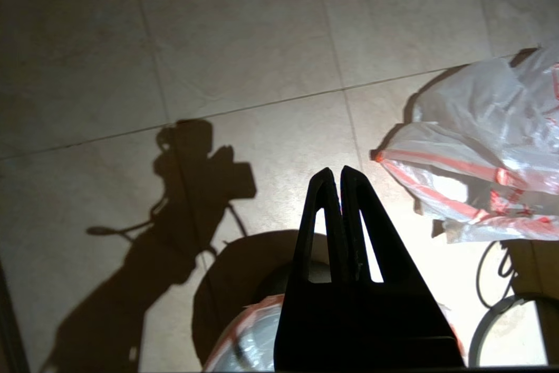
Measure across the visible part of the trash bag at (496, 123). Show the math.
Real size ≈ 25.9 cm
Edges: (490, 59), (509, 238)
Size in pixels = sqrt((509 - 490)^2 + (238 - 59)^2) = 180 px
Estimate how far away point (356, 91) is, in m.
0.587
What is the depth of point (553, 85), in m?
0.493
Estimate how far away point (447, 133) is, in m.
0.474
